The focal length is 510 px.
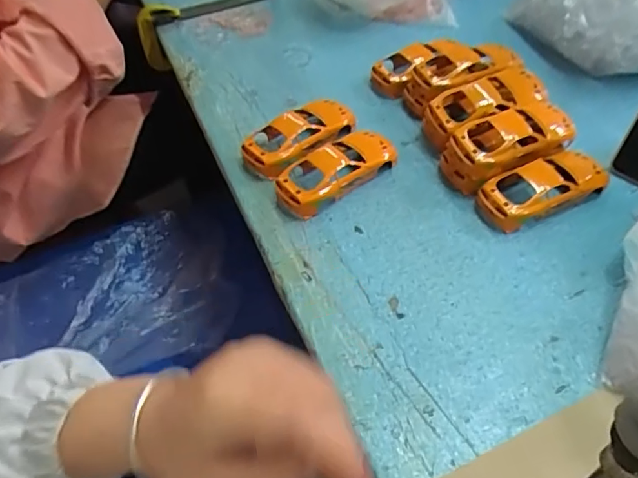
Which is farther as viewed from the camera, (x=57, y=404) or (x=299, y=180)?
(x=299, y=180)

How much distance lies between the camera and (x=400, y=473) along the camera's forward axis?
1.092 ft

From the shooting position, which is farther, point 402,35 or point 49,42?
point 402,35

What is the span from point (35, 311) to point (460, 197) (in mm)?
615

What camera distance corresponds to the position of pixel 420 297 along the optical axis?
41.6cm

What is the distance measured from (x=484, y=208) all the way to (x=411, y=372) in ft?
0.592

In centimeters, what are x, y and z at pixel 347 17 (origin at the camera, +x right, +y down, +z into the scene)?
(3.9, -30.0, 68.8)

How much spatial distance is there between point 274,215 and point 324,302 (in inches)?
4.26

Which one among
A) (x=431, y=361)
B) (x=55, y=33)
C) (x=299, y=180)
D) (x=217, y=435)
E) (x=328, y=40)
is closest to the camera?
(x=217, y=435)

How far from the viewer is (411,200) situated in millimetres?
484

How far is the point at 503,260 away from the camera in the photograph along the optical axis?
0.435 metres

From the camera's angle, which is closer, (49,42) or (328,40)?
(49,42)

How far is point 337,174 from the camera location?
47.0 cm

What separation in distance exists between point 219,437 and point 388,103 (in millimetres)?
448

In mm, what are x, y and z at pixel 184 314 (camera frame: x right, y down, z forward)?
(-171, 97, 662)

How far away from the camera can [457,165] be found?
0.477 metres

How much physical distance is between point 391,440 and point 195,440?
0.154 m

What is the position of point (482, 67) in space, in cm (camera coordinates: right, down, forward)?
(18.0, -18.9, 55.1)

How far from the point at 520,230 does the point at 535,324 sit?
0.314 feet

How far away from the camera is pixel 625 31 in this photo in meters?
0.557

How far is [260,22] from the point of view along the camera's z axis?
2.297ft

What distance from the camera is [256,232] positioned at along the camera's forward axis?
1.509 feet

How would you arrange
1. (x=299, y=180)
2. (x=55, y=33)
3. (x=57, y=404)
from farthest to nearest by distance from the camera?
1. (x=55, y=33)
2. (x=299, y=180)
3. (x=57, y=404)
